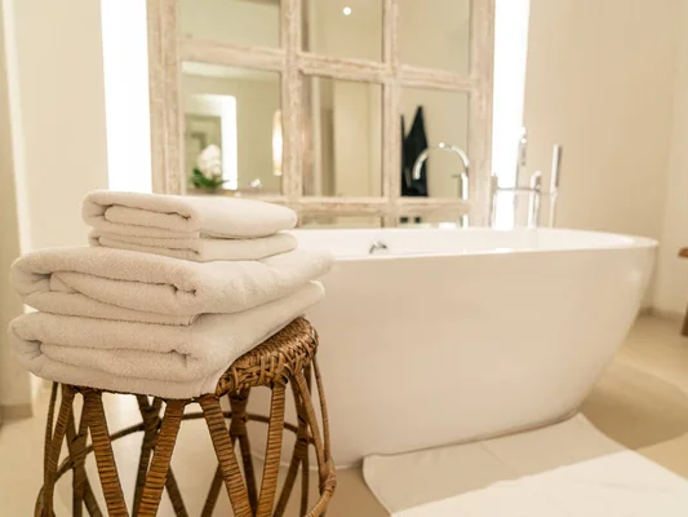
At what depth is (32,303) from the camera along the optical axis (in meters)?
0.68

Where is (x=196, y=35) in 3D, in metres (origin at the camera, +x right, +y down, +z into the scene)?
(-0.62, -0.94, 2.19)

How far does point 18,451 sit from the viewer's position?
4.97 ft

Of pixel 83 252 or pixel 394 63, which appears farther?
pixel 394 63

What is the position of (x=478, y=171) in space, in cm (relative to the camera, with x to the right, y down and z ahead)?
(74, -48, 283)

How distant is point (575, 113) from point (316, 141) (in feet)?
5.01

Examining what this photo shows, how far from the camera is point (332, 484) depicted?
31.0 inches

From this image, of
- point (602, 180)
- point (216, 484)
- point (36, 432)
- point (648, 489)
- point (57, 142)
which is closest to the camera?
point (216, 484)

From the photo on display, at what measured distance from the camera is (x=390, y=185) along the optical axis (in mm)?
2626

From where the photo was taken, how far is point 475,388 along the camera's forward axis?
57.8 inches

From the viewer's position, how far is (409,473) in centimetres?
138

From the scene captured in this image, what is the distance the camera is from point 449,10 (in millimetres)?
2735

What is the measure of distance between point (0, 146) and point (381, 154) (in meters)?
1.61

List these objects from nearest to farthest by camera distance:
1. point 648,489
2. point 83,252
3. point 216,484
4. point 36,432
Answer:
point 83,252, point 216,484, point 648,489, point 36,432

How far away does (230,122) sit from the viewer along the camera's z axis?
7.55 ft

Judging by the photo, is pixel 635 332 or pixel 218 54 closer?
pixel 218 54

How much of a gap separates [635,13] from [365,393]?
9.61 ft

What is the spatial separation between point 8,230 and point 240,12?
1.32 m

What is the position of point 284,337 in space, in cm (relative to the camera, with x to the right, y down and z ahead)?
(-9, 12, 80)

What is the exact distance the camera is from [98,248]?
26.1 inches

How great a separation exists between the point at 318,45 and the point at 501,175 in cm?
128

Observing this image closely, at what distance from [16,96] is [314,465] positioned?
1.55 meters

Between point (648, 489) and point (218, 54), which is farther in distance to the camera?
point (218, 54)
